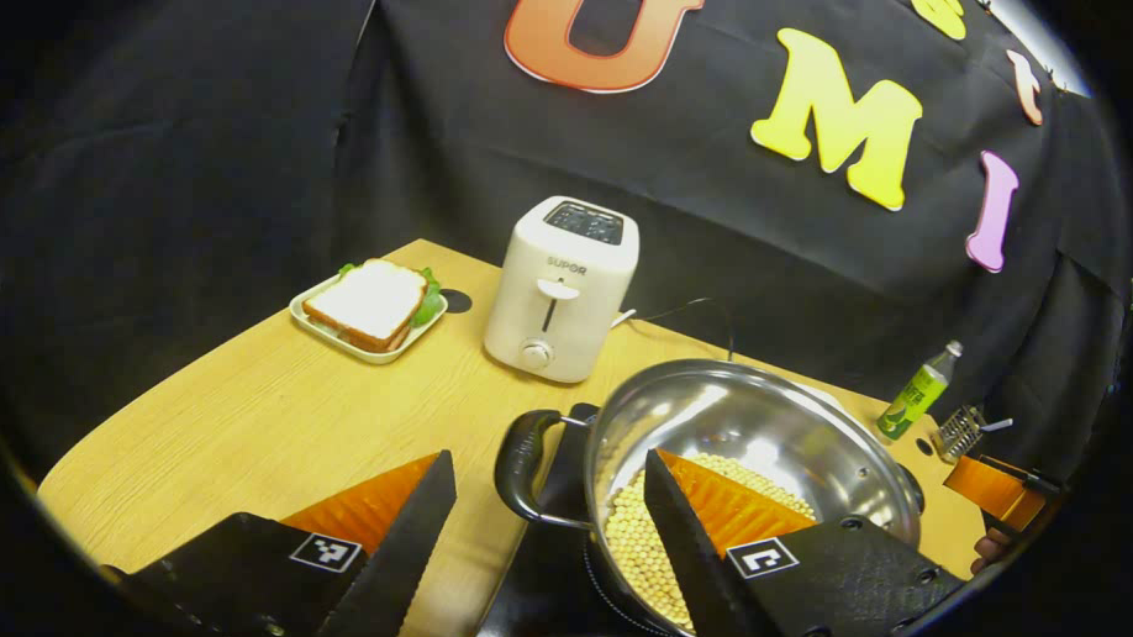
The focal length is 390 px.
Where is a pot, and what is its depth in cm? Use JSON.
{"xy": [718, 408], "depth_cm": 26.9}
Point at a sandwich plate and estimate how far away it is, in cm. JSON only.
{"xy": [317, 327], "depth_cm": 30.6}
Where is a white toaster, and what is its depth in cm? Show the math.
Location: (570, 259)
Endpoints: (502, 269), (618, 307)
Size in pixels = √((618 − 502)² + (307 − 269)²) = 122 px
Actual size ≈ 10.9 cm
Depth = focal length × actual size ÷ size in pixels = 390 × 10.9 ÷ 122 = 34.8 cm
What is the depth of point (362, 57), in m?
0.493
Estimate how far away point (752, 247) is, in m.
0.606
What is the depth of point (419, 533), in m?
0.096
